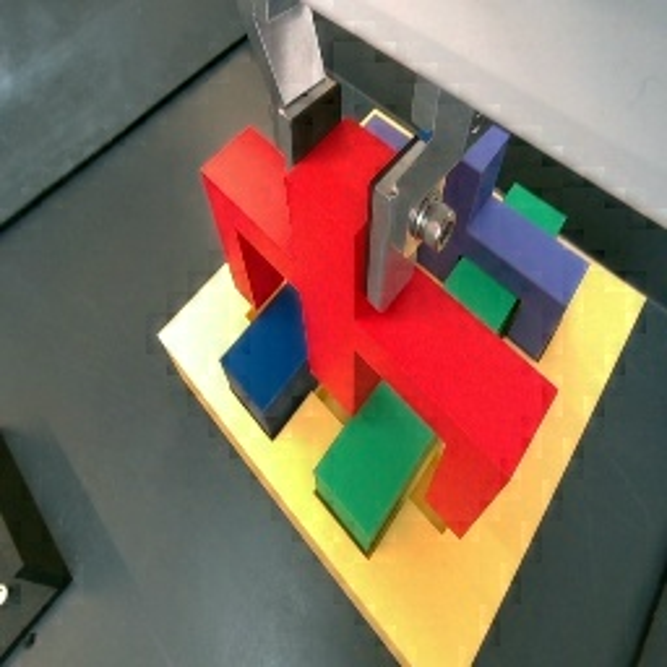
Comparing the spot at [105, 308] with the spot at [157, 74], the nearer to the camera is the spot at [105, 308].
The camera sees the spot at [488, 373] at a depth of 137 millimetres.
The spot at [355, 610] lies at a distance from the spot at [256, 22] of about 240 millimetres.
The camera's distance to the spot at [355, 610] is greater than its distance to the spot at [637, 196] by 188 millimetres.
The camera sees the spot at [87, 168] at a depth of 419 millimetres.
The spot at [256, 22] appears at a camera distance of 116 millimetres.
